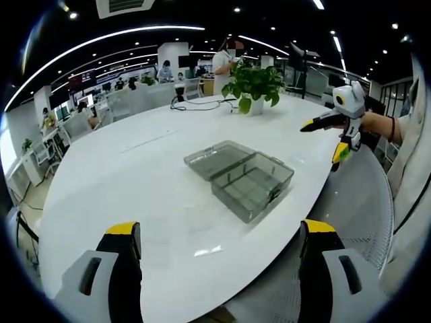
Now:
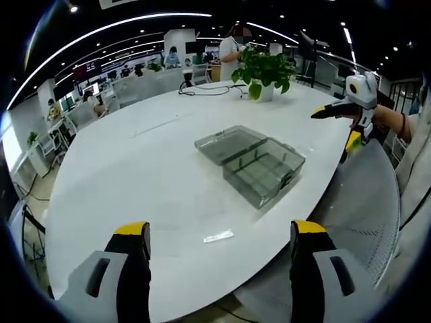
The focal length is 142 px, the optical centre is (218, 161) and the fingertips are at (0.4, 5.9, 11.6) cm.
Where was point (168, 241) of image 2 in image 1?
[159, 254]
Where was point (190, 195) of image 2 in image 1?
[180, 210]
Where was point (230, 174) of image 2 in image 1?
[218, 190]
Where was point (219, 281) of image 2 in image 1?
[210, 293]
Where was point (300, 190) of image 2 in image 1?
[289, 202]
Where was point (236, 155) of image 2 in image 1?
[225, 170]
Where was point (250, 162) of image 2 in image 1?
[239, 177]
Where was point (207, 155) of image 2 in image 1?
[196, 170]
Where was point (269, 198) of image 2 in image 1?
[257, 212]
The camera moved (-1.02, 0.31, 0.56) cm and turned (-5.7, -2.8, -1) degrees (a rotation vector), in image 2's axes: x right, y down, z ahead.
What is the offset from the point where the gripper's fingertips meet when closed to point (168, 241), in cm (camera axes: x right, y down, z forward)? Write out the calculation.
Same point in image 1: (159, 254)
Lens distortion: too large to triangulate
Estimated depth ≈ 20.4 cm
Right of the camera ≈ -8.6 cm
Down from the camera ≈ 13.8 cm
From the fingertips = (right, down, depth) − fingertips = (-8.6, 13.8, 20.4) − (0.4, 5.9, 11.6) = (-9.0, 7.9, 8.8) cm
Is that point where the fingertips would close? no
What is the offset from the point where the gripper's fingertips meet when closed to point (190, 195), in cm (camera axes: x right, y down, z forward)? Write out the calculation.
Same point in image 1: (180, 210)
Lens distortion: small
Corrected for the turn = (180, 210) rotated by (5.7, 2.8, 1) degrees = (188, 194)
Parallax in x = 188 − 190 = -2 px, too small to triangulate
Estimated depth ≈ 28.0 cm
Right of the camera ≈ -5.7 cm
Down from the camera ≈ 7.0 cm
From the fingertips = (right, down, depth) − fingertips = (-5.7, 7.0, 28.0) − (0.4, 5.9, 11.6) = (-6.1, 1.1, 16.4) cm
Is that point where the fingertips would close? no
